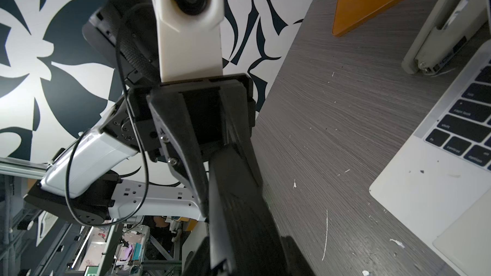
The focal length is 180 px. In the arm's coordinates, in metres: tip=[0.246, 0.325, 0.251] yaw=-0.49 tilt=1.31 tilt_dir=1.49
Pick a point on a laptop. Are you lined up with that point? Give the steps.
Laptop: pixel (449, 185)
Going straight down, the gripper lands at: (432, 267)
Error right in the picture ~ 0.052 m
Error up in the picture ~ 0.068 m
Picture right, in the arm's axes = (cos(yaw), sin(yaw)) = (cos(-0.49), sin(-0.49)) = (0.882, -0.471)
Picture up, in the arm's axes = (-sin(yaw), cos(yaw)) = (0.471, 0.882)
Move = error right * picture right + error up * picture up = 0.052 * (0.882, -0.471) + 0.068 * (0.471, 0.882) = (0.078, 0.035) m
Goal = tip + move = (0.246, 0.325) + (0.078, 0.035) = (0.324, 0.360) m
Distance to move = sqrt(0.078**2 + 0.035**2) = 0.085 m
Lined up (within 0.02 m)? 0.085 >= 0.02, so no
